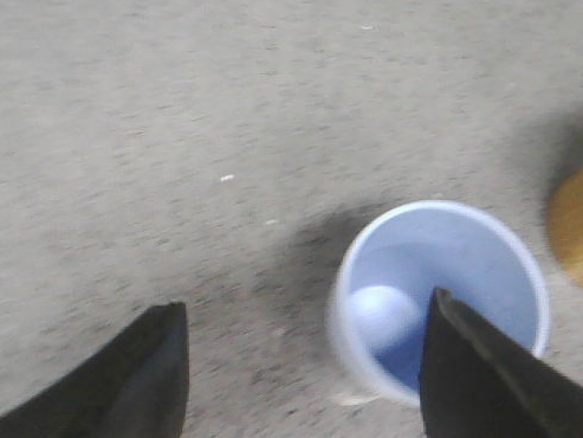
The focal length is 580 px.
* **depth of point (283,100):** 14 inches
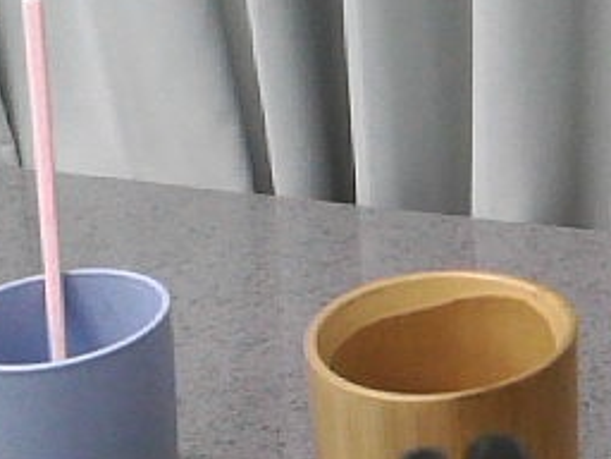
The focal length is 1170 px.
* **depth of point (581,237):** 28 inches
